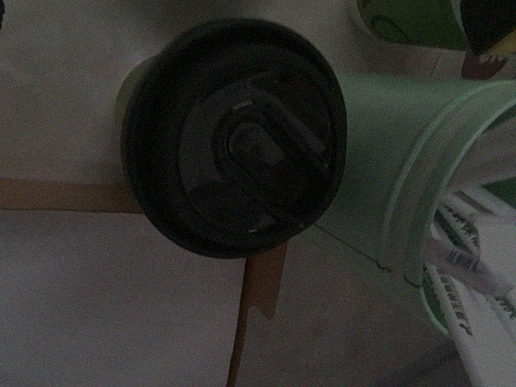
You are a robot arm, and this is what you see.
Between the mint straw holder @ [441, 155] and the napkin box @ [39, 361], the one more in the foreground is the mint straw holder.
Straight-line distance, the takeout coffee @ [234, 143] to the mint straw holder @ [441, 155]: 7.1 cm.
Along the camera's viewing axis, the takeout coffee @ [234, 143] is 16.4 cm out.
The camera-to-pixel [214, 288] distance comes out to 29.5 cm.
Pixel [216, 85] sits 15.5 cm from the camera.
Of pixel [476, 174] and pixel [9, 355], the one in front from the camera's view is pixel [476, 174].
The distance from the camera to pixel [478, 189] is 23.1 cm.
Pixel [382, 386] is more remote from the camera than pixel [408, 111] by 22.6 cm.
